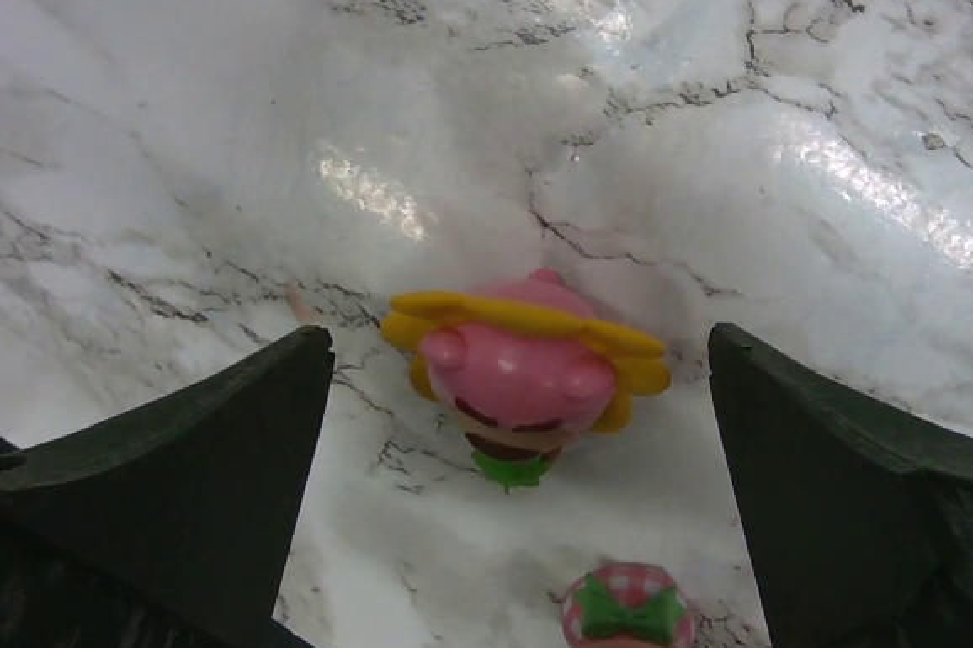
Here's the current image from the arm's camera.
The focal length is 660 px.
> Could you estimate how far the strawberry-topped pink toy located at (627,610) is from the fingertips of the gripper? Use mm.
Approx. 77 millimetres.
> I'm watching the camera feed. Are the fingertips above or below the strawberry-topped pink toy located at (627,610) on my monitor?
Above.
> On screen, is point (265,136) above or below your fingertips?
Above.
